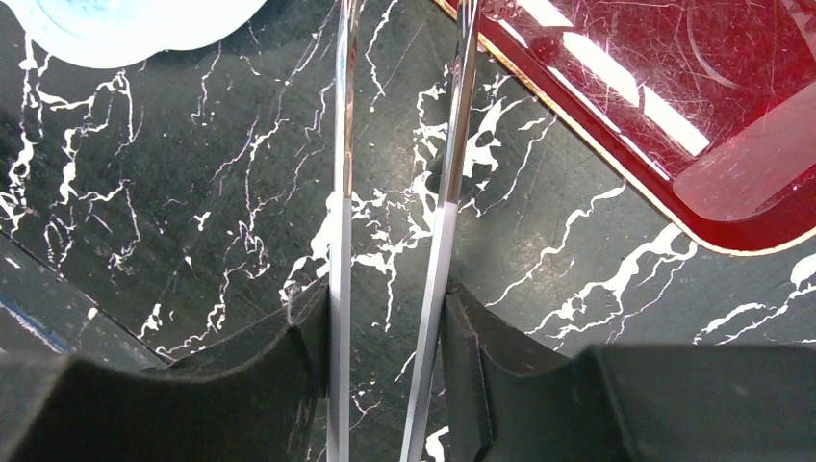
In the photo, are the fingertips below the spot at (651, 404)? No.
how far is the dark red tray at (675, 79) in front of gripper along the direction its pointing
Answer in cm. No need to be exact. 8 cm.
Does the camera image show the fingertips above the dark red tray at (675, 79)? No.
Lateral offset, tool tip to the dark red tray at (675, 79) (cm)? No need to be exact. Right by 12 cm.
